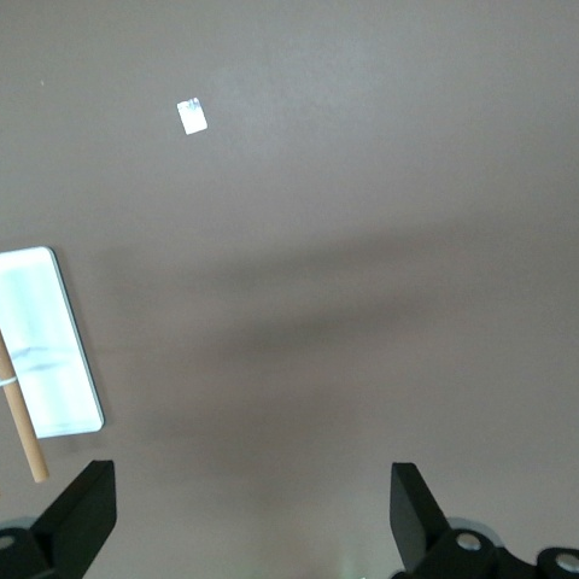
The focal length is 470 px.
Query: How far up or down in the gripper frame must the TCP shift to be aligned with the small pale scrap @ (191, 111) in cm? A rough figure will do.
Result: Up: 23 centimetres
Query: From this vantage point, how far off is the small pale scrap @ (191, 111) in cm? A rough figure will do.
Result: Approx. 50 centimetres
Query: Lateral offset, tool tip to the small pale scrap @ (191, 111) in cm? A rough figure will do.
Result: Left: 9 centimetres
